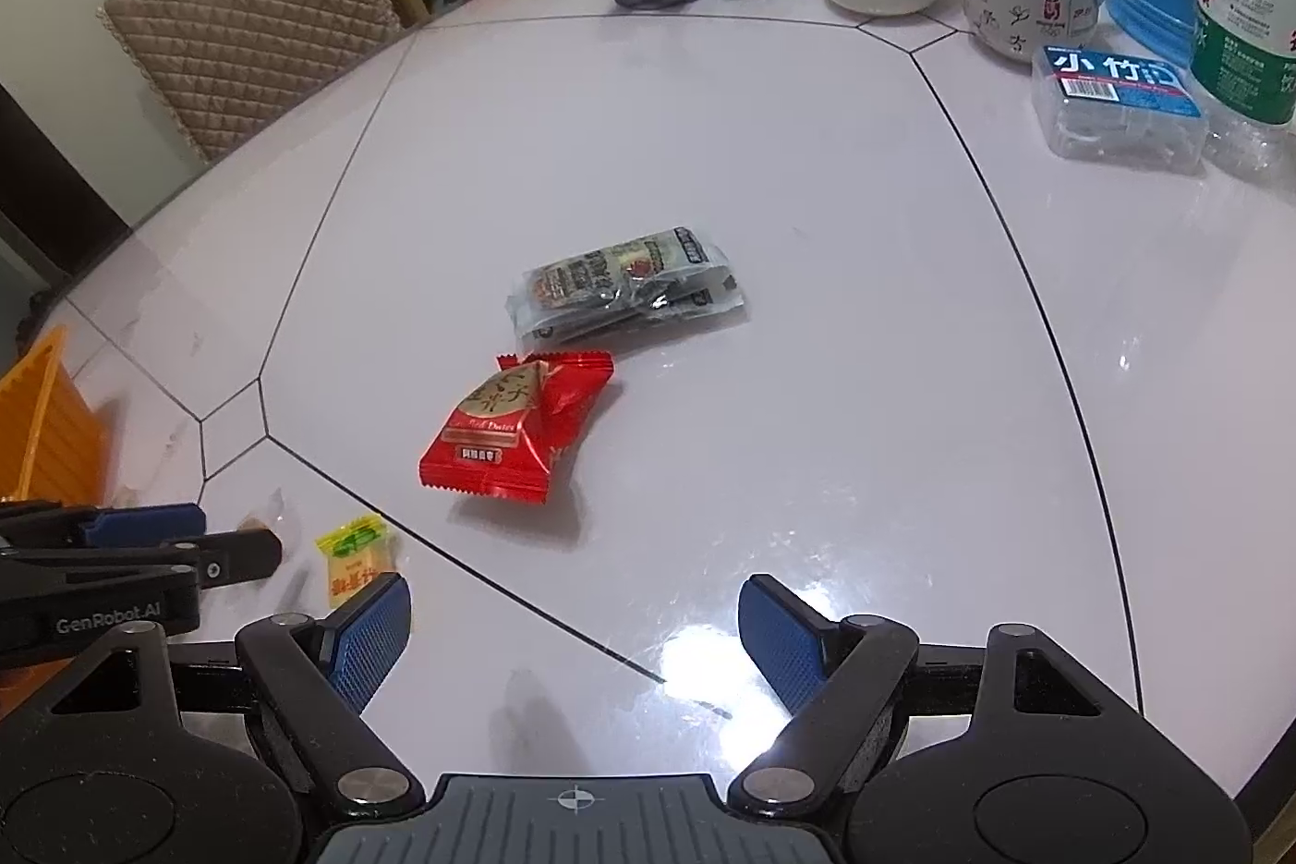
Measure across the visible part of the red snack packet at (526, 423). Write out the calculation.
Physical size ≈ 3.9 cm
Edge pixels: (469, 394), (568, 446)
Size in the image = sqrt((568 - 469)^2 + (446 - 394)^2) = 112 px
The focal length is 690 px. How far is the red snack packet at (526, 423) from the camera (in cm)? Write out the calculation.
Distance = focal length * physical size / size in the image = 690 * 3.9 / 112 = 24.0 cm
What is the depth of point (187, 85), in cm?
94.1
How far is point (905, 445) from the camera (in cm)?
21.1
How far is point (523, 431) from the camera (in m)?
0.225
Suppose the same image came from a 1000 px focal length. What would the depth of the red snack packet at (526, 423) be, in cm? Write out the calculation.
Distance = focal length * physical size / size in the image = 1000 * 3.9 / 112 = 34.8 cm
